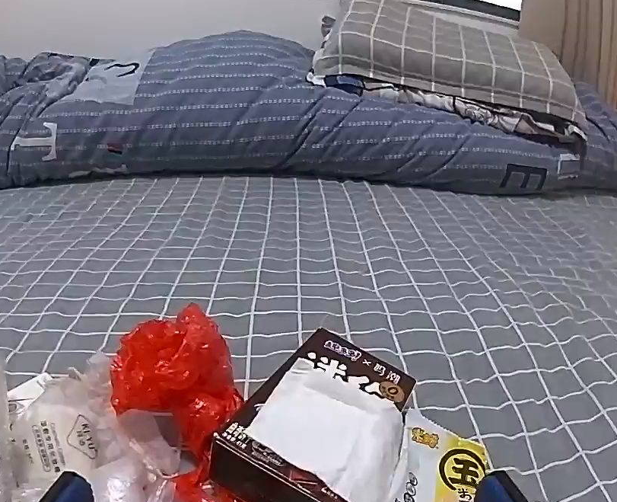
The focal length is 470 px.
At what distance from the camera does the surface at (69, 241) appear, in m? It's roughly 0.687 meters from the lens.
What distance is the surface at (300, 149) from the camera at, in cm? Roughly 96.7 centimeters from the viewpoint.
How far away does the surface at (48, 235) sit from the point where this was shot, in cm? The surface at (48, 235) sits about 71.5 centimeters away.
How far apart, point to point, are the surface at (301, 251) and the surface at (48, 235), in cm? approx 43.4 centimeters
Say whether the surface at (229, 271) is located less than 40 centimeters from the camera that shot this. no
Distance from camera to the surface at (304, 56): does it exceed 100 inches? no
